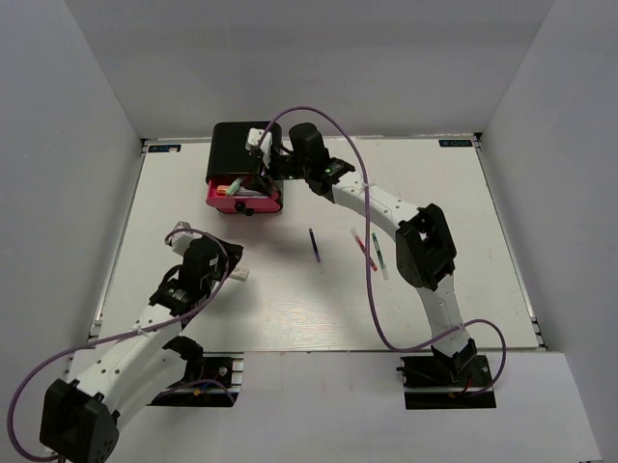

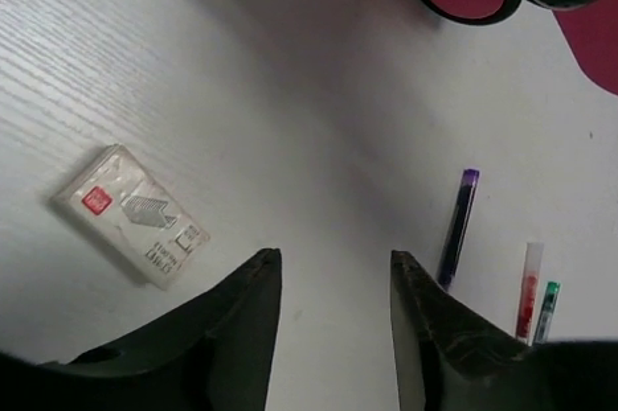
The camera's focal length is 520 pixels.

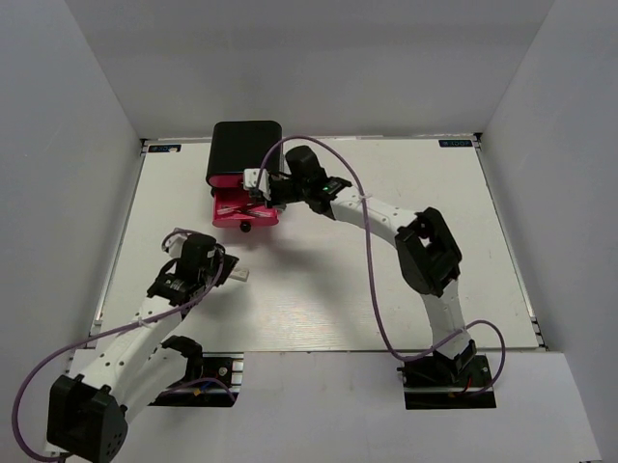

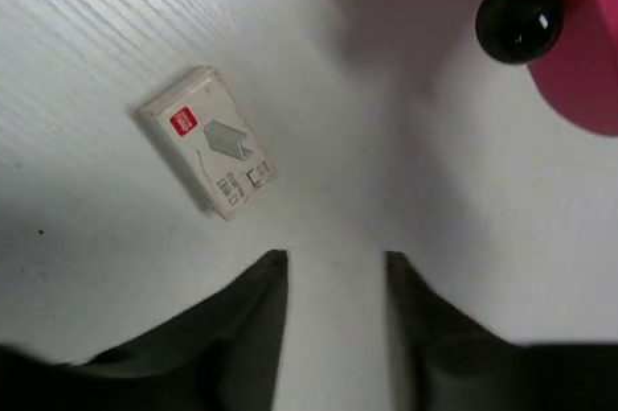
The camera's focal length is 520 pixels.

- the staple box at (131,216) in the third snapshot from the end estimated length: 0.054 metres
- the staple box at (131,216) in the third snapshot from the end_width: 0.029 metres
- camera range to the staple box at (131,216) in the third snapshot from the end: 0.200 metres
